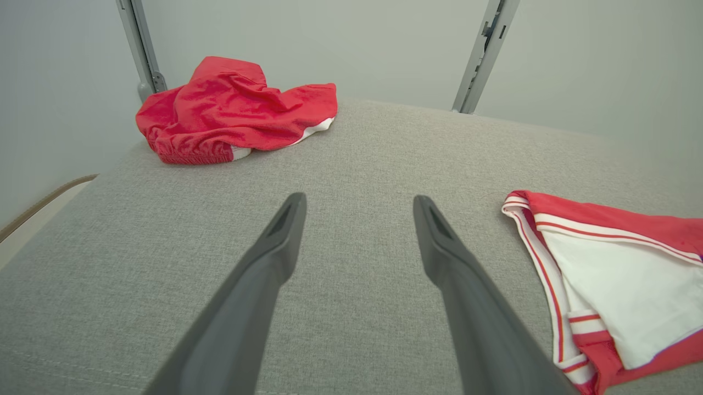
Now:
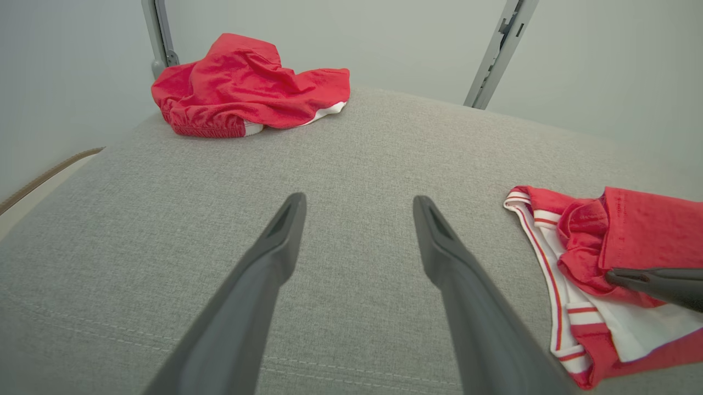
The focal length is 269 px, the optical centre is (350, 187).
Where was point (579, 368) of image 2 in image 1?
[583, 379]
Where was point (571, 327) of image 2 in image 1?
[573, 336]
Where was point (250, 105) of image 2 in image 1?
[236, 129]
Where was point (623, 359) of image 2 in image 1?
[627, 366]
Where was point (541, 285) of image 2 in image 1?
[540, 295]
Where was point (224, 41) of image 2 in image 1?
[207, 65]
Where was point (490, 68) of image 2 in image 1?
[476, 69]
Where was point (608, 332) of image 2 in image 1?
[611, 340]
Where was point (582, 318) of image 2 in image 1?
[584, 327]
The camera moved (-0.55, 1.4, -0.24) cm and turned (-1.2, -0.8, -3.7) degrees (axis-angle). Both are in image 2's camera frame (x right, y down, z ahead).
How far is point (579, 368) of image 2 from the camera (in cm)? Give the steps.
Same point in image 1: (583, 379)
Lens distortion: too large to triangulate
Depth ≈ 18.6 cm
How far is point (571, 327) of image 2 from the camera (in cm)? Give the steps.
Same point in image 1: (573, 336)
Lens distortion: too large to triangulate
Depth ≈ 20.2 cm
